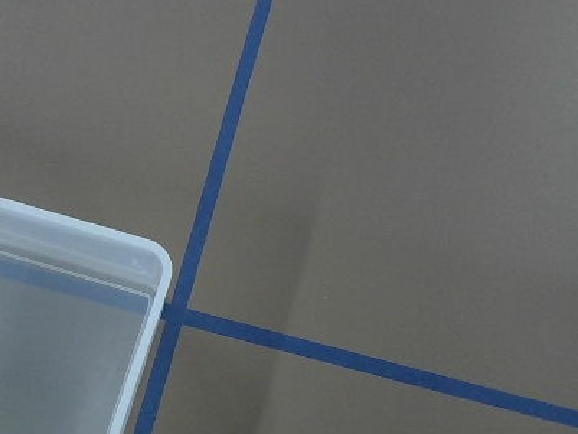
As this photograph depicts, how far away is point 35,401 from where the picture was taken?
378 millimetres

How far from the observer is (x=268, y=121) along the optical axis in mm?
431

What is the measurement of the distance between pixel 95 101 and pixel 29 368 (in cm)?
16.8

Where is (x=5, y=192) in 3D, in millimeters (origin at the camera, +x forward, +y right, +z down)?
(404, -173, -15)

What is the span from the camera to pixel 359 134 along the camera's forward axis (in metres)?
0.44

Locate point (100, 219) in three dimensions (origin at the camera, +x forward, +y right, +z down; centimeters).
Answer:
(40.5, -11.5, 0.2)

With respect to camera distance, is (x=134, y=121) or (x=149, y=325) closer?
(x=149, y=325)

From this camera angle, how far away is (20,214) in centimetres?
30.8

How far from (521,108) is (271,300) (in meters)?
0.21

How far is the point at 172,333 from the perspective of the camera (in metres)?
0.40

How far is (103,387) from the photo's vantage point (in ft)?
1.26

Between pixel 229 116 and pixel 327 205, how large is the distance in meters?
0.09

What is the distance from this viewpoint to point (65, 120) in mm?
417

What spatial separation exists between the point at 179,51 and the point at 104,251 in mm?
160

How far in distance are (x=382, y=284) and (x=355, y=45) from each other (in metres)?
0.16

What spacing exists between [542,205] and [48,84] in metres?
0.33

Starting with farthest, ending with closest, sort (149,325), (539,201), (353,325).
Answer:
(539,201)
(353,325)
(149,325)

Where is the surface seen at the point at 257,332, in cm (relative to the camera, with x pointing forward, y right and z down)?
(40.0, -1.9, 6.9)

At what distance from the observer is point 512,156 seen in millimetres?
444

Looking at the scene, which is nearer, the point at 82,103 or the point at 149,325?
the point at 149,325

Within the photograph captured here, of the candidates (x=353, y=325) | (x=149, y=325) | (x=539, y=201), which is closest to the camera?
(x=149, y=325)

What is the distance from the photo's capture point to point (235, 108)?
1.413ft
